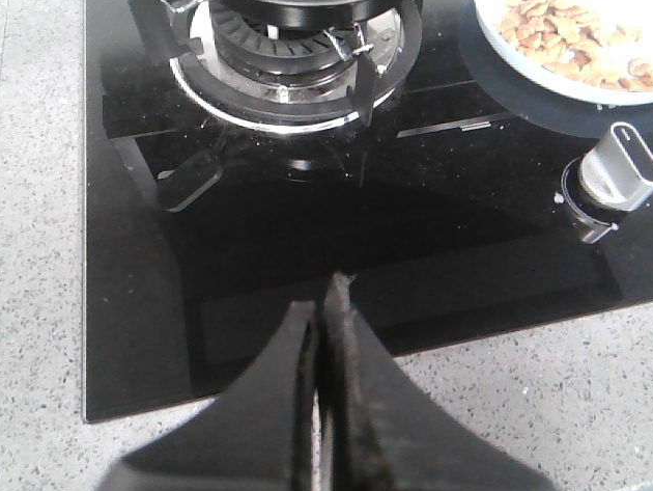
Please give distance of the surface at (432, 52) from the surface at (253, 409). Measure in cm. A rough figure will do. About 36 cm.
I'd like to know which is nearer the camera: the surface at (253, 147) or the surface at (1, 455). That would be the surface at (1, 455).
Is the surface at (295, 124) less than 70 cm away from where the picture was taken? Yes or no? Yes
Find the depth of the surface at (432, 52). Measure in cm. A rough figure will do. The surface at (432, 52) sits about 38 cm away.
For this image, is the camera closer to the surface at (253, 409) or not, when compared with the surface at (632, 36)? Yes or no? Yes
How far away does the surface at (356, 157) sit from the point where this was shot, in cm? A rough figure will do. The surface at (356, 157) sits about 33 cm away.
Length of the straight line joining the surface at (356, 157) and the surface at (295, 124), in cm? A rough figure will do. My estimate is 5 cm.
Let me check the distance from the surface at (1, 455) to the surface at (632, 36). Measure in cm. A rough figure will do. It comes to 48 cm.
